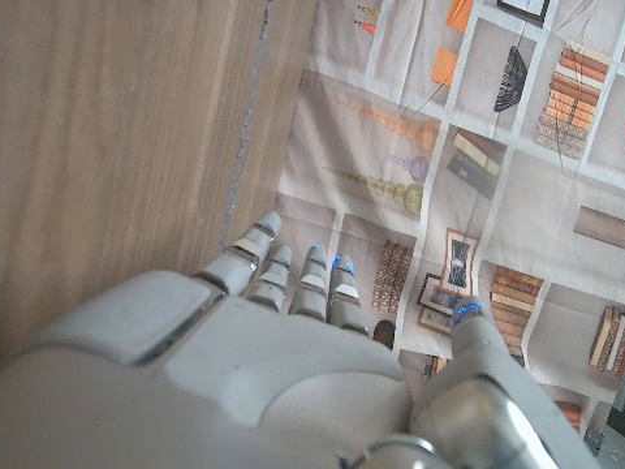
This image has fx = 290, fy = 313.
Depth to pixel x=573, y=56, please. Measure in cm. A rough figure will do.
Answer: 50cm
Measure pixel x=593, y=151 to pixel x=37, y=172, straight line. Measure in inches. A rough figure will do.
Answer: 30in
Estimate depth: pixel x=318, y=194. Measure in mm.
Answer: 552mm
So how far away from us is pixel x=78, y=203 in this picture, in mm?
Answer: 119mm
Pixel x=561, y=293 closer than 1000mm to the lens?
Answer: yes
